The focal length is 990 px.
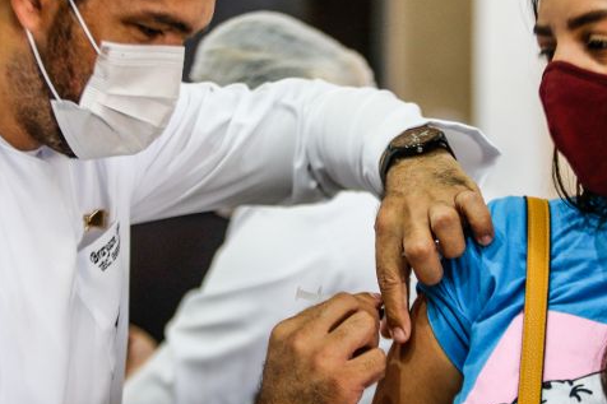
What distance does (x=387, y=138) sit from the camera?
4.68 ft

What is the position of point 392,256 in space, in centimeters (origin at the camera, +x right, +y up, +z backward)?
(11, -7, -125)

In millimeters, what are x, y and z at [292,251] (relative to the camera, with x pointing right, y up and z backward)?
(-19, -87, -1745)

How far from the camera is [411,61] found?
2319mm

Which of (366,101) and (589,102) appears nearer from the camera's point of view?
(589,102)

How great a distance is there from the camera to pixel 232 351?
5.87ft

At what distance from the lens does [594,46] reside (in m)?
1.15

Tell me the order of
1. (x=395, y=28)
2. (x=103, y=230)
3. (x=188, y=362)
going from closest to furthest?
(x=103, y=230) < (x=188, y=362) < (x=395, y=28)

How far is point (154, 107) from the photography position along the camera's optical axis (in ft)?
4.31

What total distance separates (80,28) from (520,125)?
49.4 inches

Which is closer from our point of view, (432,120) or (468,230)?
(468,230)

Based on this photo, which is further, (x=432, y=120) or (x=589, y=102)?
(x=432, y=120)

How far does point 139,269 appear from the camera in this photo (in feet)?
6.57

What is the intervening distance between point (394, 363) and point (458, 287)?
0.14 metres

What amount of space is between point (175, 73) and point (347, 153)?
0.31m

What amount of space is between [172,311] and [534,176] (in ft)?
2.75

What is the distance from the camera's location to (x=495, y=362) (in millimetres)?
1172

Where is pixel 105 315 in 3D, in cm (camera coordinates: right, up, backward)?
(-28, -16, -141)

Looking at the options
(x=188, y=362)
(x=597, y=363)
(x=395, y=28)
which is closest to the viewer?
(x=597, y=363)

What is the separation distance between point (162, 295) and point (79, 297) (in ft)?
2.27

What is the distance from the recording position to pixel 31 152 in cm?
133

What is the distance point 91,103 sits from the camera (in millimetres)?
1267

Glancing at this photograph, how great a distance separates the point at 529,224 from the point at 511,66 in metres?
1.06
